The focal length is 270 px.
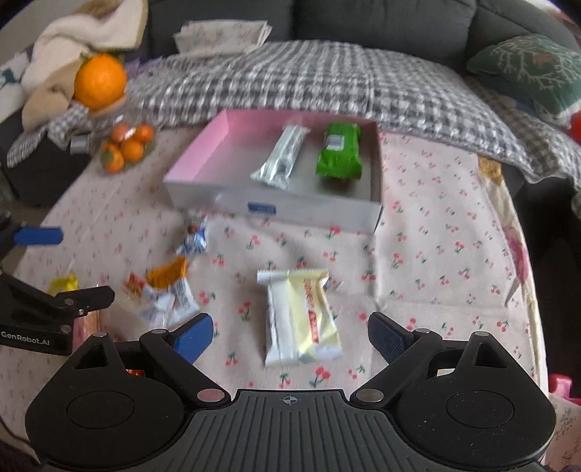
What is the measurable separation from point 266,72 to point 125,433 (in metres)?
0.533

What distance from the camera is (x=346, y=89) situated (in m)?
0.383

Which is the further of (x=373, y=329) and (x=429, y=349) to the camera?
(x=373, y=329)

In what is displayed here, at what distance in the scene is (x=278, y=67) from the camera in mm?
440

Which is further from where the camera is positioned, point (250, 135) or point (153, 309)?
point (250, 135)

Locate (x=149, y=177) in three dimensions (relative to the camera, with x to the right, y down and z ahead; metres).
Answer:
(-0.228, -0.118, 0.384)

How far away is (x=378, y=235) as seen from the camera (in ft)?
0.934

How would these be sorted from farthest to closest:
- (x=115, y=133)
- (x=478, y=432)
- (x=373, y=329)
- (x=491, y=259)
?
(x=115, y=133) → (x=491, y=259) → (x=373, y=329) → (x=478, y=432)

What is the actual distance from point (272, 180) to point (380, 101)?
24.0cm

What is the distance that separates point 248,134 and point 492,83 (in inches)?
27.77

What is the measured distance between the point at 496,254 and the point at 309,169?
0.886 feet

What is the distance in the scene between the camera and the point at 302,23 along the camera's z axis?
63.5 centimetres

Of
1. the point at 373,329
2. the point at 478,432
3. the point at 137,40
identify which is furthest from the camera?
the point at 137,40

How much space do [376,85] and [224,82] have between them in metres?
0.270

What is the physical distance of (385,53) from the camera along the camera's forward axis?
0.602 metres

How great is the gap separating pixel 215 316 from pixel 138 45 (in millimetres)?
1092

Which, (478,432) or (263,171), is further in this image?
(263,171)

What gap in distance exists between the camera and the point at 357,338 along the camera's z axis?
0.716ft

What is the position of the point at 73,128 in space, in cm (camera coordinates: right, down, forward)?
(-56.8, -31.9, 48.3)

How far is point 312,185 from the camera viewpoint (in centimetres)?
33.6

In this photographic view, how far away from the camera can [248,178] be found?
351 mm

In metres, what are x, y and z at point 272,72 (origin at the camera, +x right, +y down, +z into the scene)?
(-0.034, -0.330, 0.424)

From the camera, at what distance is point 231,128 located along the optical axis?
42.0cm
